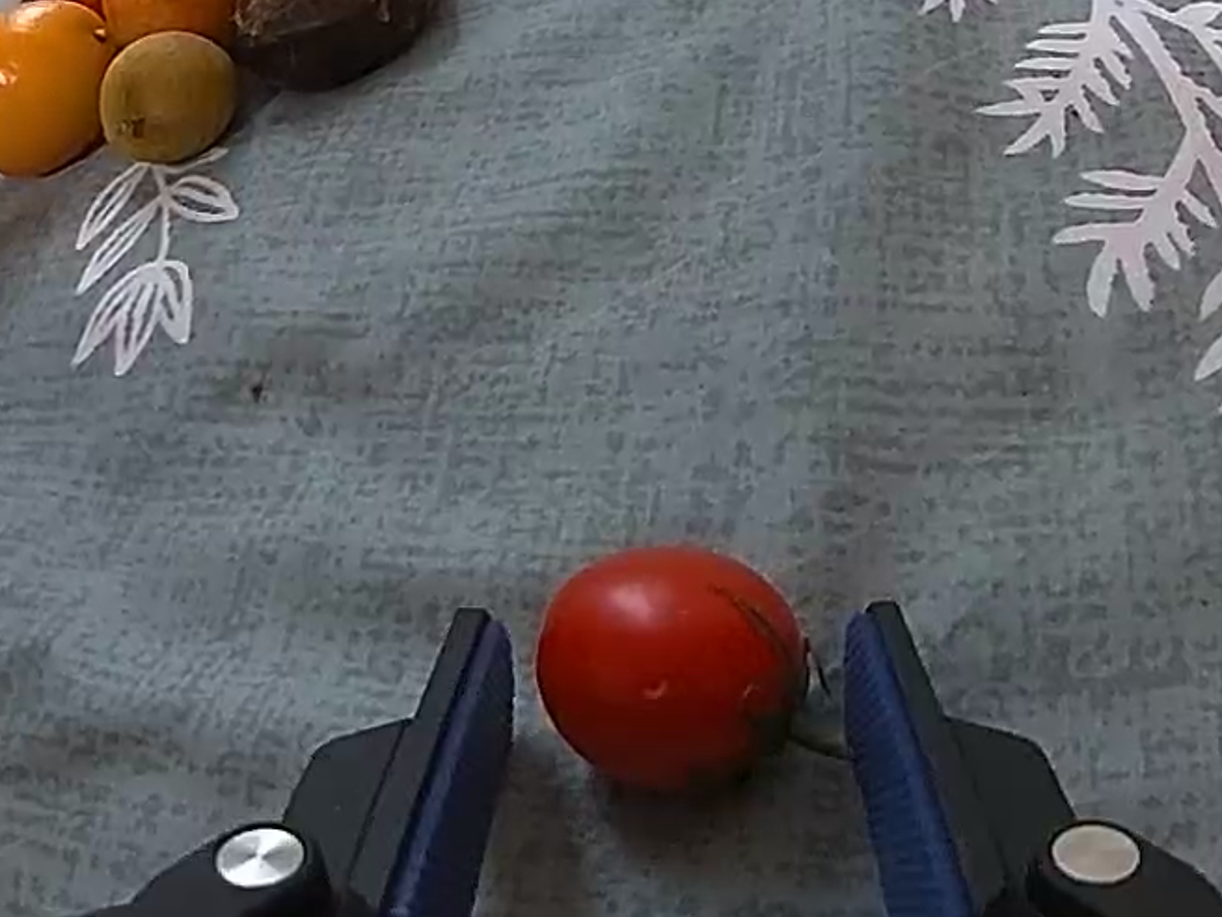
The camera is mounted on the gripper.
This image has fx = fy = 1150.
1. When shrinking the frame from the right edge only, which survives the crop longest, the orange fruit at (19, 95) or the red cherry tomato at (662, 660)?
The orange fruit
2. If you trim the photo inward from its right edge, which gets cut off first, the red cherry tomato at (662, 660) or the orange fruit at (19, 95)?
The red cherry tomato
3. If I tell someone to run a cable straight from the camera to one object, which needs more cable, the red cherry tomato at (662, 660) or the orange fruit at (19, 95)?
The orange fruit
